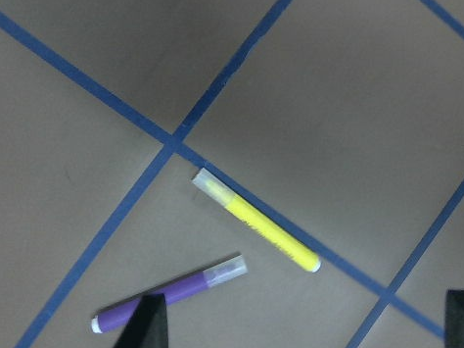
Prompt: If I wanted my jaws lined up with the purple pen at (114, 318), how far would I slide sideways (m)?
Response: 0.13 meters left

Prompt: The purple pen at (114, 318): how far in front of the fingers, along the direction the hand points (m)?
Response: 0.17 meters

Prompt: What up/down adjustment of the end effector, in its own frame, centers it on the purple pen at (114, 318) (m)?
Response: 0.10 meters down

